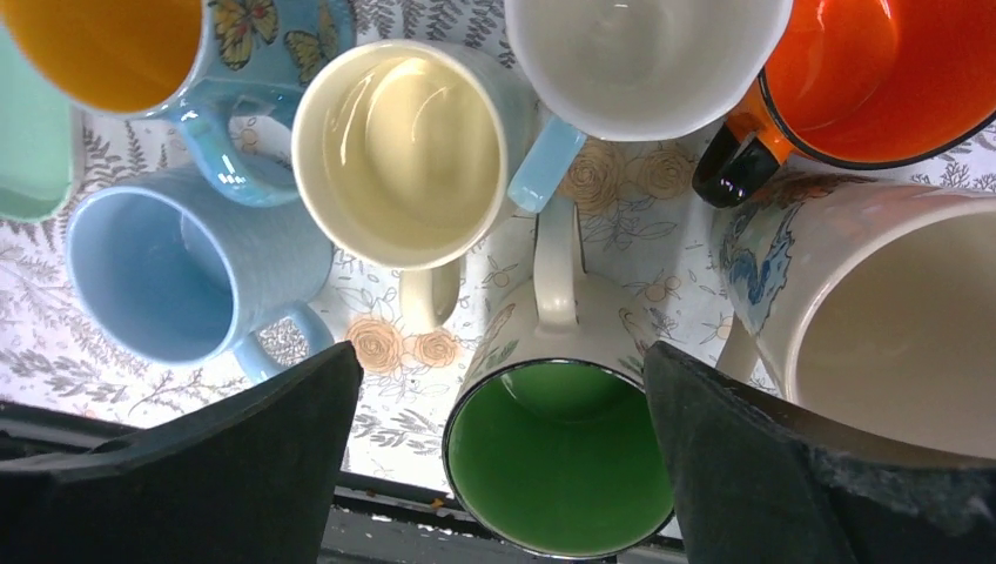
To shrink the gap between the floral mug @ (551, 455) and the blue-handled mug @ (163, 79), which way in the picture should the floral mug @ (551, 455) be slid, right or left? Left
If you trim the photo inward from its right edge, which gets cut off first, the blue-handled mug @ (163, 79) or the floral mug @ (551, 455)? The floral mug
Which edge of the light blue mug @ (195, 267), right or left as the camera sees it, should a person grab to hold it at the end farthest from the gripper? Left
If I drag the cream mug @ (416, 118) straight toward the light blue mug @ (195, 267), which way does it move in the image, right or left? Left
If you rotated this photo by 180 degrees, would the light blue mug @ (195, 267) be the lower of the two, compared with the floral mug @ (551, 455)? Yes
